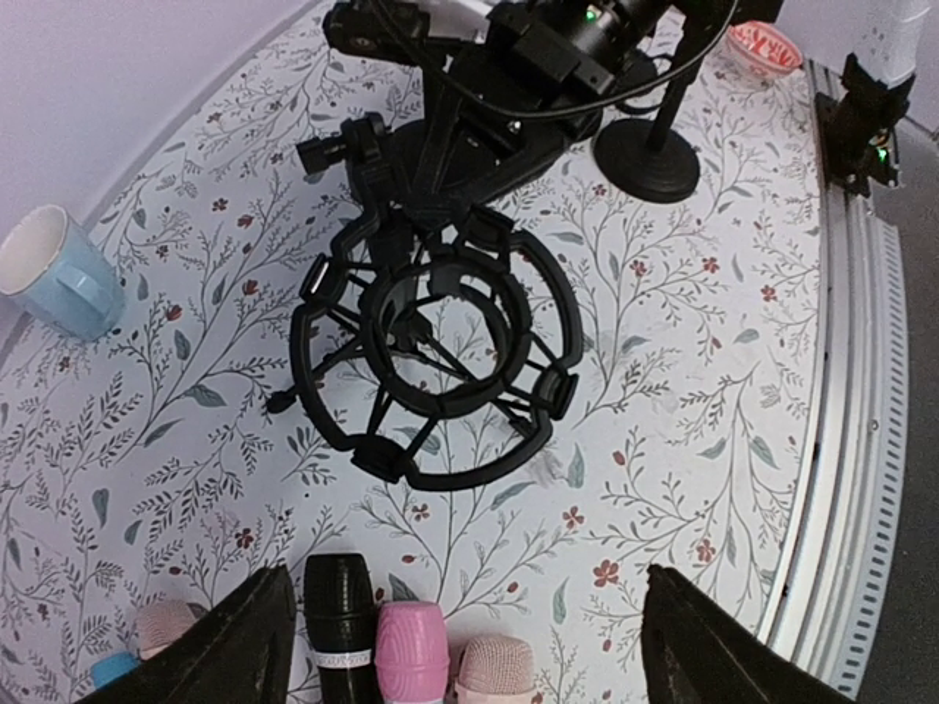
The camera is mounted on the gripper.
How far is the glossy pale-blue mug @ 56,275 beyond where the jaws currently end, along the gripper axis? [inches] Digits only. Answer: 8.3
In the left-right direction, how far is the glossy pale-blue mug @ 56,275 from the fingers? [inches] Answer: left: 11.8
